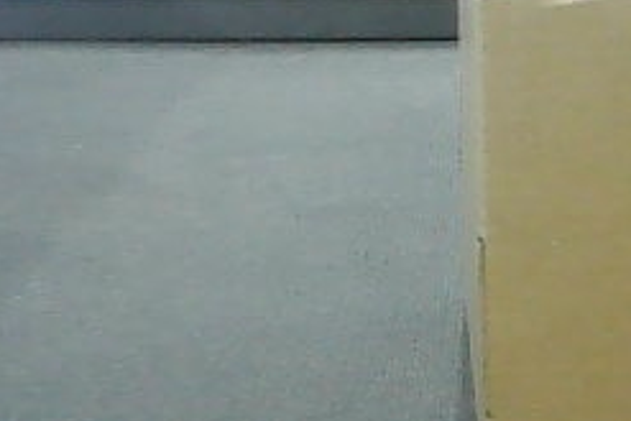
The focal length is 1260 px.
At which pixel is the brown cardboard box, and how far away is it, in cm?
(601, 42), 25.6 cm
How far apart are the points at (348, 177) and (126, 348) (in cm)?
25.7
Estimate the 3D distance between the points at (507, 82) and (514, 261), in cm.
3.9
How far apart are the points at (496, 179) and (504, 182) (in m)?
0.002
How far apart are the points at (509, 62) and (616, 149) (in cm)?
2.9
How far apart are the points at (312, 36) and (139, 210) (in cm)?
44.1
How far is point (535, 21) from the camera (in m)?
0.26
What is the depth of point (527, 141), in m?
0.26
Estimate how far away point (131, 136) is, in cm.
80.2
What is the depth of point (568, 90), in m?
0.26
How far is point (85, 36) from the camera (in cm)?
106.0
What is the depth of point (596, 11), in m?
0.26
